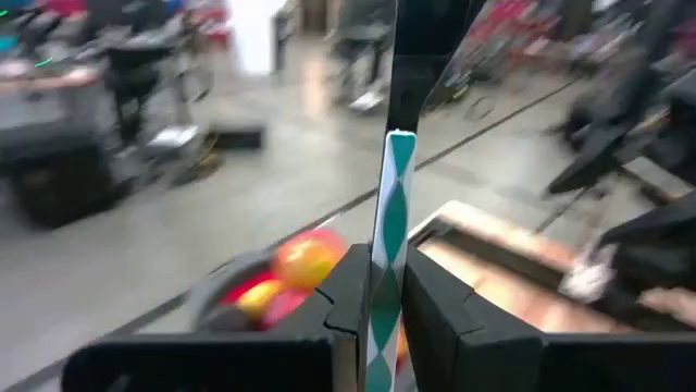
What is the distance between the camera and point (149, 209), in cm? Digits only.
243.7

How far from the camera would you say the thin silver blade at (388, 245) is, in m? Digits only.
0.091

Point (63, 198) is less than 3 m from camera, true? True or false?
true

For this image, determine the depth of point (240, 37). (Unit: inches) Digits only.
198.1

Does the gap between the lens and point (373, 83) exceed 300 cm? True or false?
true

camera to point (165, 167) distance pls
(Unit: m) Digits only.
2.913

